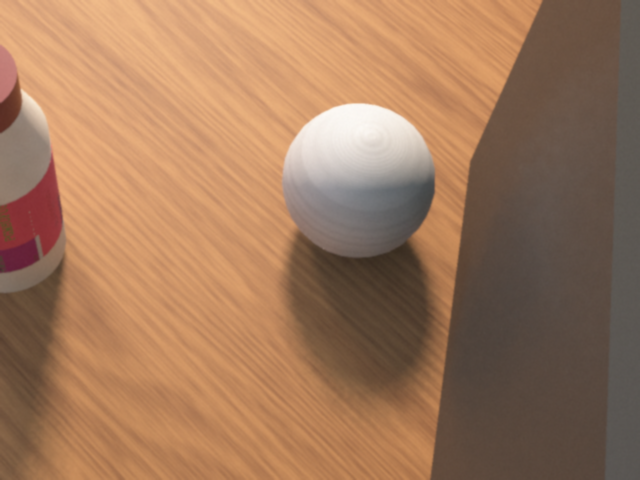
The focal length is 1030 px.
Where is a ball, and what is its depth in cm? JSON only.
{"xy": [358, 180], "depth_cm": 35.2}
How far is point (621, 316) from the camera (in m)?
0.200
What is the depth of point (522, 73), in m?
0.352
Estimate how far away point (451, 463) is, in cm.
32.5
